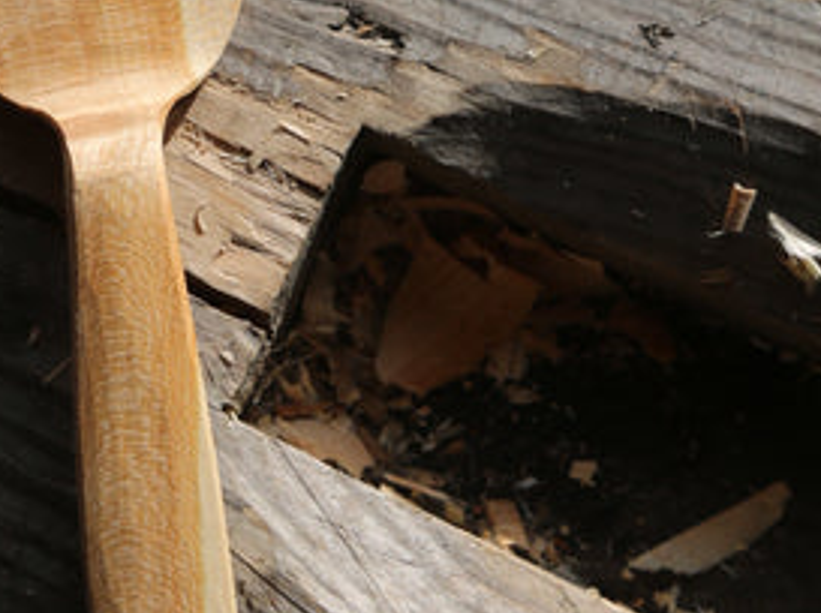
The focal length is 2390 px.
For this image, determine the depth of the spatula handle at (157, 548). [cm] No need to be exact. Roughly 39 centimeters
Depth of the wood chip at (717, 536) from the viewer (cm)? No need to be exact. Roughly 44 centimeters
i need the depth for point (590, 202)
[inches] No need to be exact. Roughly 17 inches
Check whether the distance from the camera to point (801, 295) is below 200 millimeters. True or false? False
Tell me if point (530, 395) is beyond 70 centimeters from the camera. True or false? False
